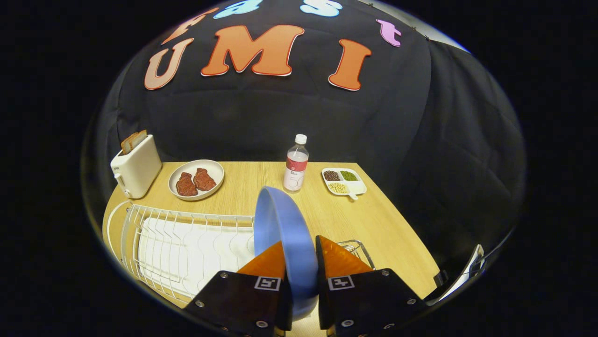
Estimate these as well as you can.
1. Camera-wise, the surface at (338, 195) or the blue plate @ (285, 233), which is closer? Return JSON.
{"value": "blue plate @ (285, 233)"}
